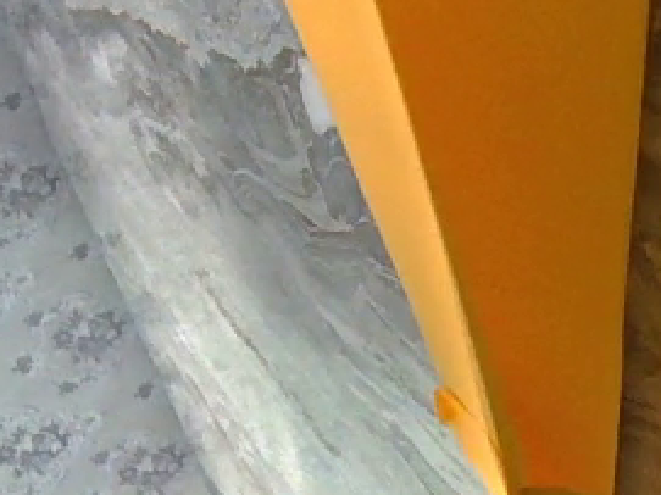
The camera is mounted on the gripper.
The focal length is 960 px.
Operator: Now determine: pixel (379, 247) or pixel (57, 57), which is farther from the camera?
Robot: Pixel (57, 57)
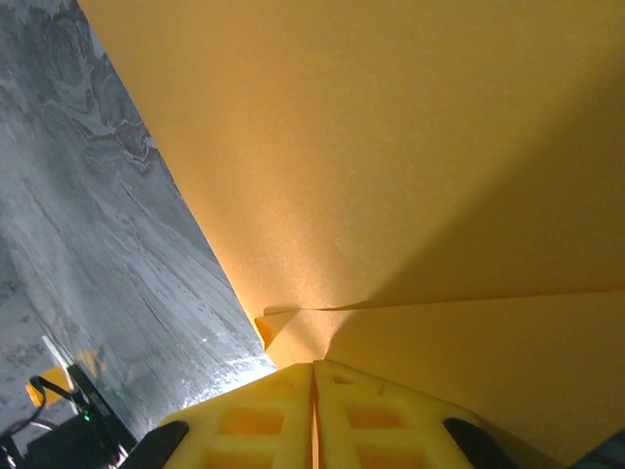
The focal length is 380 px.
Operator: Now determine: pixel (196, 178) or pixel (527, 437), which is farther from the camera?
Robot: Pixel (196, 178)
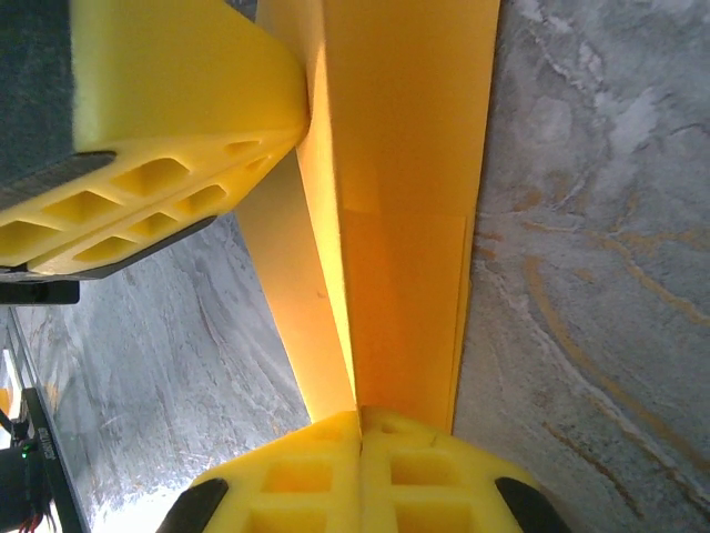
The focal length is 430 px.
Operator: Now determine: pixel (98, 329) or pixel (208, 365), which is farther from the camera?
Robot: Pixel (98, 329)
